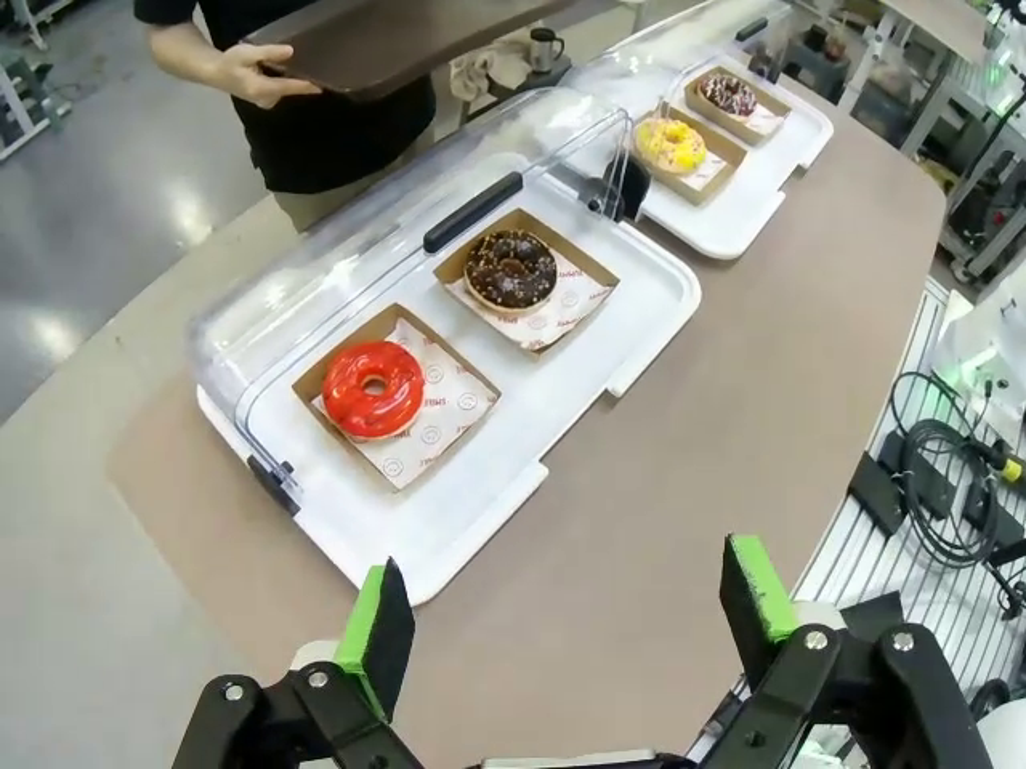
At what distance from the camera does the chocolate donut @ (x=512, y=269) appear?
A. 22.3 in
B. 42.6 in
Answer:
A
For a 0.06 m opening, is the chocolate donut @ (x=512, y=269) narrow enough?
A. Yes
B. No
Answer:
B
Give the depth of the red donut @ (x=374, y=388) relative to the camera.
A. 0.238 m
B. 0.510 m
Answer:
B
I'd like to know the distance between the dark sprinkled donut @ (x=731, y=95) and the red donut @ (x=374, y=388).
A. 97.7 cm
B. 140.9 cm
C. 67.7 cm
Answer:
C
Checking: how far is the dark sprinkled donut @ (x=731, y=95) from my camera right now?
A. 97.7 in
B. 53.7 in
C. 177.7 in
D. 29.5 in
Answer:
D
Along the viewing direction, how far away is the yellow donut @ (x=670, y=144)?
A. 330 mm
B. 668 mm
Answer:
B
